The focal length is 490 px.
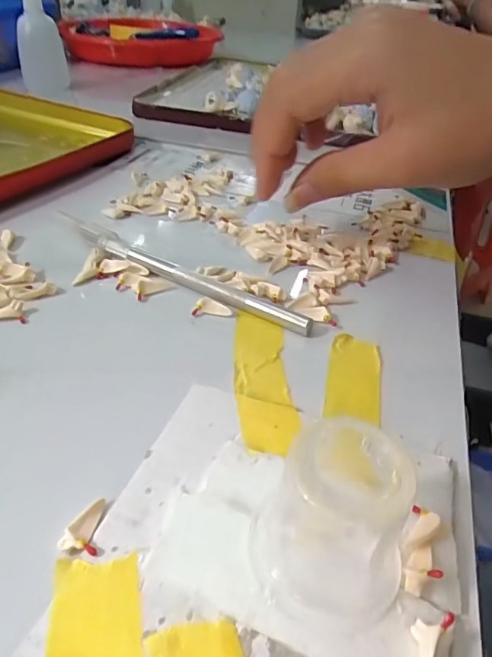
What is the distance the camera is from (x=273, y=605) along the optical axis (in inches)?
4.44

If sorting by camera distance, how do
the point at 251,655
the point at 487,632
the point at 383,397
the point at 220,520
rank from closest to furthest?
the point at 251,655 < the point at 220,520 < the point at 383,397 < the point at 487,632

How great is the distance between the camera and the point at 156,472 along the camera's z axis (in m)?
0.144

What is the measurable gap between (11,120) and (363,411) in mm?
392

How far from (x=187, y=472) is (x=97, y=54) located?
2.027ft

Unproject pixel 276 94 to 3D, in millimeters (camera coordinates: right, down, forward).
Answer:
(12, -96, 199)

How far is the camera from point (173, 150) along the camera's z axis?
0.376 metres

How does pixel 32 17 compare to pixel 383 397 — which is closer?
pixel 383 397

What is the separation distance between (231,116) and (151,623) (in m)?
0.389

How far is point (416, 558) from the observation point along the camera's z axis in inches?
4.89

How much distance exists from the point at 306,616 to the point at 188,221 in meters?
0.218

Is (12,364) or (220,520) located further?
(12,364)

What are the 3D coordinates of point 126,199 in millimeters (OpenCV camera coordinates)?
(-71, -77, 289)

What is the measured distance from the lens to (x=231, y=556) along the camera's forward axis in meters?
0.122

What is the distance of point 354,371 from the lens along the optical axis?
0.188 meters

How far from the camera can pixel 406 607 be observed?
0.116 metres

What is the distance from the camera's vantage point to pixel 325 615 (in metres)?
0.112

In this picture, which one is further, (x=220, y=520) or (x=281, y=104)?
(x=281, y=104)

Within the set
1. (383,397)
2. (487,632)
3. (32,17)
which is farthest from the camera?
(32,17)

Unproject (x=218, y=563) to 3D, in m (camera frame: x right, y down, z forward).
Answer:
(-0.007, 0.058, 0.120)

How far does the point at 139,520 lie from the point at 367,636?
63 mm

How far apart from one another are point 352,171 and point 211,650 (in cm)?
17.6

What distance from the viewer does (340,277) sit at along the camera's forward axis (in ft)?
0.769
